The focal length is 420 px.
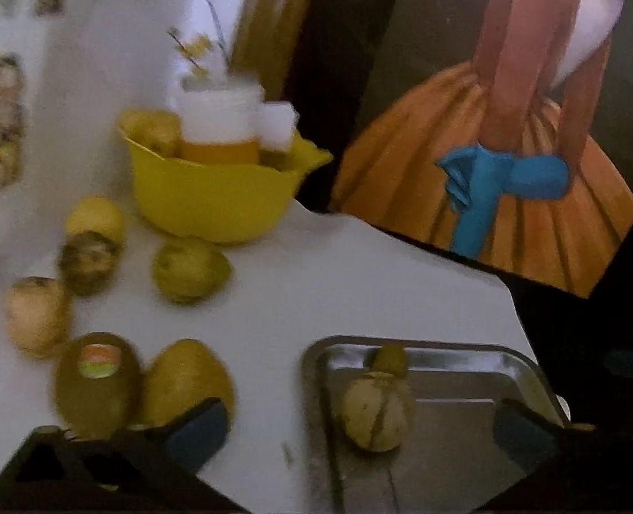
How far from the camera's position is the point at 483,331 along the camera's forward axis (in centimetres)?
40.2

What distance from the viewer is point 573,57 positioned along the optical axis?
577 mm

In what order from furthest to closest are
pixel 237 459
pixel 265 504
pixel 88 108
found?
pixel 88 108
pixel 237 459
pixel 265 504

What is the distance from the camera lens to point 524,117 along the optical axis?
2.120ft

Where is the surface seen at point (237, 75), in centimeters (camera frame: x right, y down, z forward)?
(-7.7, -17.1, 36.8)

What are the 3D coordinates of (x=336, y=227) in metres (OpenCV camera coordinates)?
(0.024, -0.036, 0.519)

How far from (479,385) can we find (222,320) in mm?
212

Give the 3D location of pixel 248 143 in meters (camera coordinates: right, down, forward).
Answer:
(-0.065, -0.108, 0.388)

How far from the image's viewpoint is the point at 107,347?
20.2 cm

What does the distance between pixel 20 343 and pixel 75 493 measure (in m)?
0.215

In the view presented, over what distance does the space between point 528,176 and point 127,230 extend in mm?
656

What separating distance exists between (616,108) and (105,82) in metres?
0.795

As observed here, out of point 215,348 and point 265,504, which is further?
point 215,348

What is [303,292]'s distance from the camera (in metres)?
0.383

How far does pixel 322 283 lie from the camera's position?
404 millimetres

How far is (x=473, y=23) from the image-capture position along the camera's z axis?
590 millimetres

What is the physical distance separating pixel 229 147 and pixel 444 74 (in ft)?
1.448

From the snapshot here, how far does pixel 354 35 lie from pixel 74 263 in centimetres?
56.2

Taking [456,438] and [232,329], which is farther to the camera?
[232,329]

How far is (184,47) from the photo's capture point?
0.386 metres

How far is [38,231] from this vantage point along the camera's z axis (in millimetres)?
308

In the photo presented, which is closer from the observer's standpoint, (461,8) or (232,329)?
(232,329)

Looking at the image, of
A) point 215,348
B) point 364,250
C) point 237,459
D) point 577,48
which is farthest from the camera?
point 577,48
